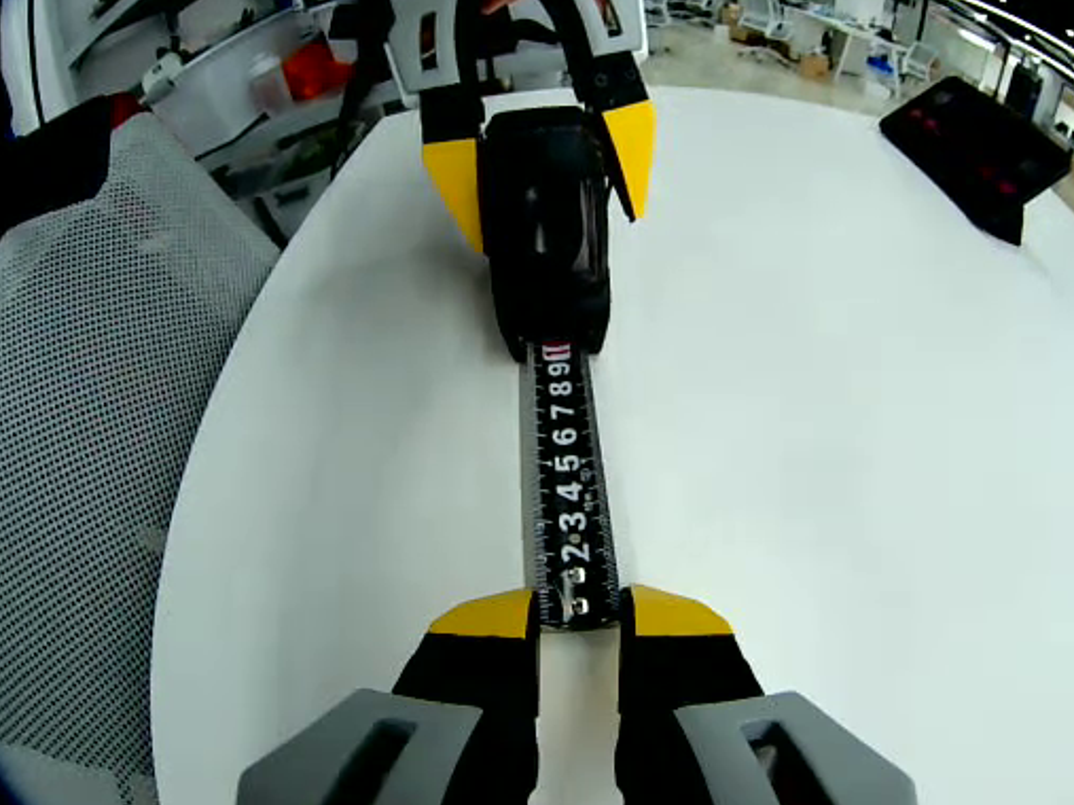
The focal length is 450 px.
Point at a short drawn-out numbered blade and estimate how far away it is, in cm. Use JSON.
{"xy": [564, 469], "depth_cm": 14.1}
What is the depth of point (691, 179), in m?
0.273
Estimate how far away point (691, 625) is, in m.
0.080
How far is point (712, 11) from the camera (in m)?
3.468
